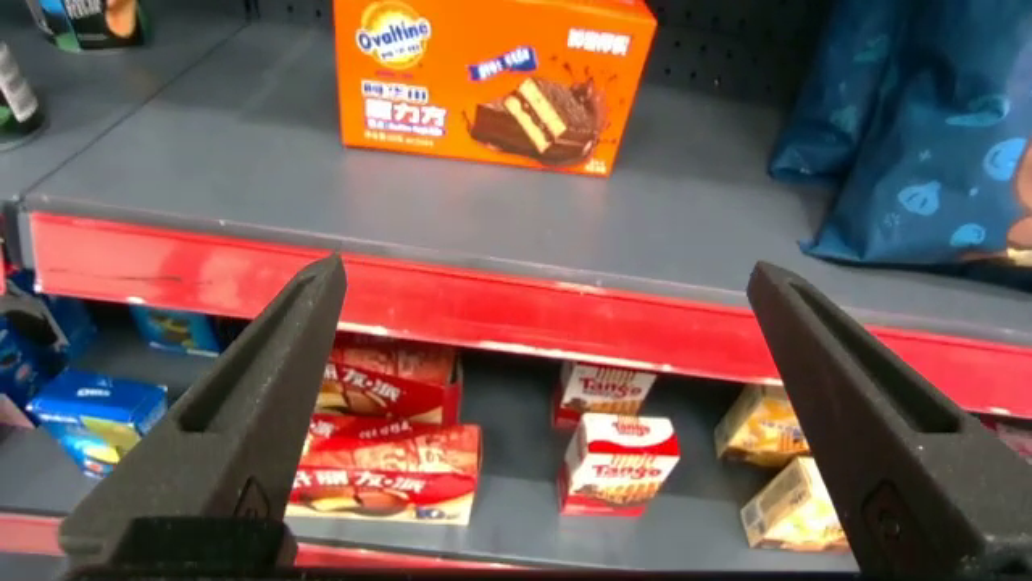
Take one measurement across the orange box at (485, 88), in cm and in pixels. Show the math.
Physical size ≈ 17.7 cm
Edges: (337, 88), (637, 88)
Size in pixels = 637 − 337 = 300 px
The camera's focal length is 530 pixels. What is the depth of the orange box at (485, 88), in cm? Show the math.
Distance = focal length × physical size ÷ size in pixels = 530 × 17.7 ÷ 300 = 31.3 cm
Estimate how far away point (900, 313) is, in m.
0.28
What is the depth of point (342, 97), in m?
0.31
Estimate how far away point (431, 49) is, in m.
0.29
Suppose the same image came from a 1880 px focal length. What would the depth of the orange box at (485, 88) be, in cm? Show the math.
Distance = focal length × physical size ÷ size in pixels = 1880 × 17.7 ÷ 300 = 110.9 cm
